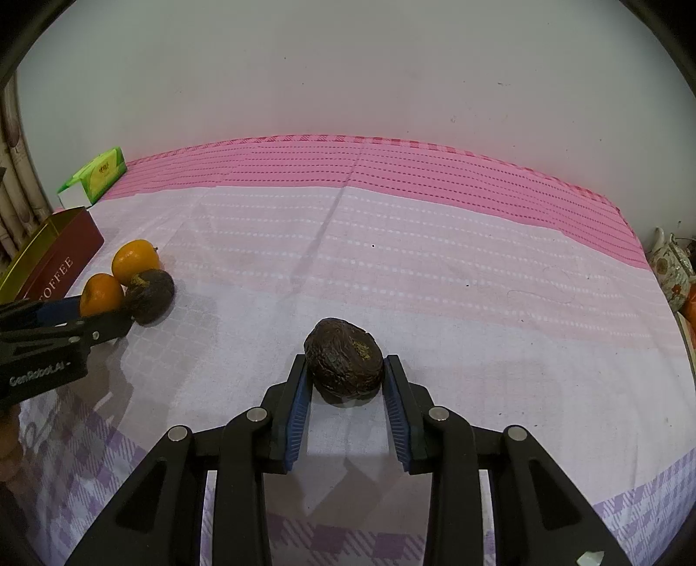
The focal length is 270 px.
Which object, pixel (x=347, y=146) or pixel (x=424, y=332), has more distance to the camera?

pixel (x=347, y=146)

Depth reading at pixel (x=520, y=130)? [inches] Just the number.

10.6

Tell me how far into the scene pixel (x=334, y=146) sits, measured from the camera. [inches] Just the number.

12.3

Which is at a greater distance from the camera, pixel (x=193, y=423) or pixel (x=418, y=517)?

pixel (x=193, y=423)

What's the distance to pixel (x=143, y=243) from the camera position? [inches] Just the number.

5.9

Now find how far pixel (x=418, y=517) is from pixel (x=424, y=332). [inches] Just the number.

3.8

How far do you reckon pixel (x=347, y=146) is from pixel (x=193, y=423)? [inches] Just the number.

13.5

